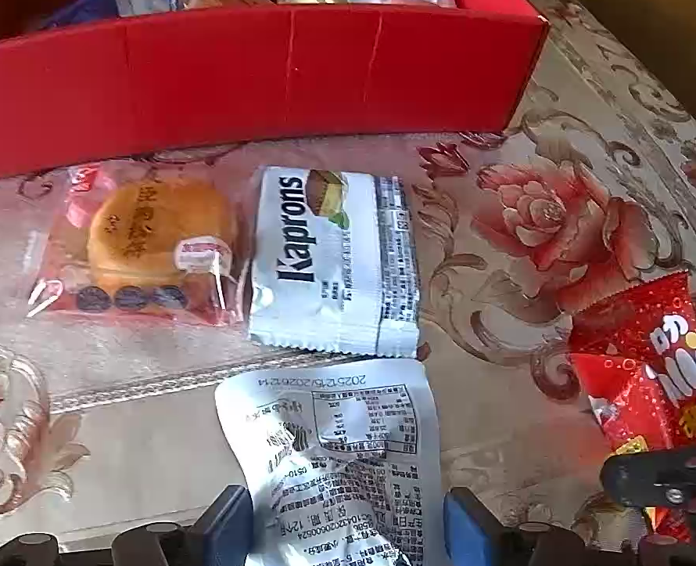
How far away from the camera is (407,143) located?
0.273 metres

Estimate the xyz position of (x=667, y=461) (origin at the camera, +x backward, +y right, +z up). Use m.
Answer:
(-0.145, 0.092, -0.049)

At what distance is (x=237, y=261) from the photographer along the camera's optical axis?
0.636 ft

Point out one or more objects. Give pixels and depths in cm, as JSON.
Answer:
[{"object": "shiny silver pouch", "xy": [342, 489], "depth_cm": 14.0}]

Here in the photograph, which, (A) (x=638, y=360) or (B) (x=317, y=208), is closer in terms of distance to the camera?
(A) (x=638, y=360)

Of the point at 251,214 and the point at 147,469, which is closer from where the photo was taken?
the point at 147,469

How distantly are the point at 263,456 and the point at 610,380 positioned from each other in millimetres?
121

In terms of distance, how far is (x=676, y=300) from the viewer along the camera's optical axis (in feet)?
0.671

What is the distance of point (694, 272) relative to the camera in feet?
0.832

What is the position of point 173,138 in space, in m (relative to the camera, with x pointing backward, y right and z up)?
(-0.245, -0.076, 0.065)

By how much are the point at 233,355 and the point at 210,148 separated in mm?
108

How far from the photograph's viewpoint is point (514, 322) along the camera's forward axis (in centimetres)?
21.9

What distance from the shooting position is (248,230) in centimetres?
20.5

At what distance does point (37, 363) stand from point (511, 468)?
167 millimetres

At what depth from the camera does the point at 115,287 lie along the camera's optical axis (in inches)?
7.12

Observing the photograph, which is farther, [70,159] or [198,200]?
[70,159]

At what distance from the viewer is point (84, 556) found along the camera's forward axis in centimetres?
8.5

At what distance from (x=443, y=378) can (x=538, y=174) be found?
130mm
